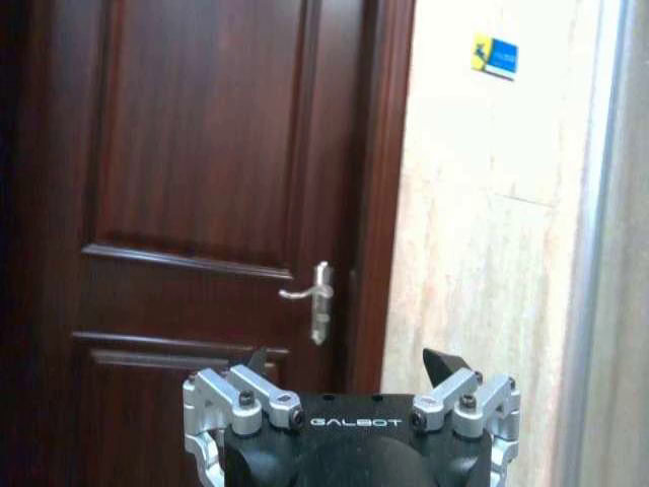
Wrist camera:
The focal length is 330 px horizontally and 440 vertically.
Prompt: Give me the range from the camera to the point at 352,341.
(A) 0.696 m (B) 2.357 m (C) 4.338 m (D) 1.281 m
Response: A

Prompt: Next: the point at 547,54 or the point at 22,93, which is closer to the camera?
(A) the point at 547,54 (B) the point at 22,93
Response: B

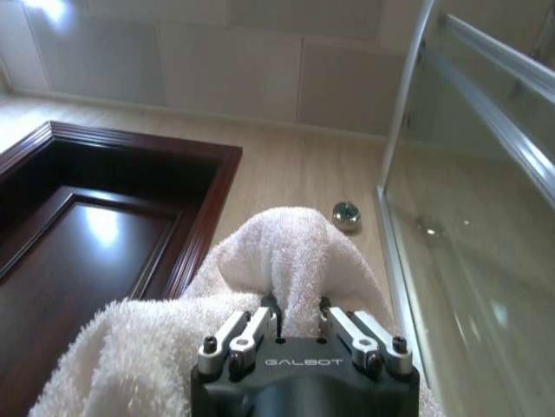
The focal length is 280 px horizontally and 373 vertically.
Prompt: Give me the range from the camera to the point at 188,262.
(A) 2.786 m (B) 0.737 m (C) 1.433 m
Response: B

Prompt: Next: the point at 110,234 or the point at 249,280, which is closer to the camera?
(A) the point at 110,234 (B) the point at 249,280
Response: B

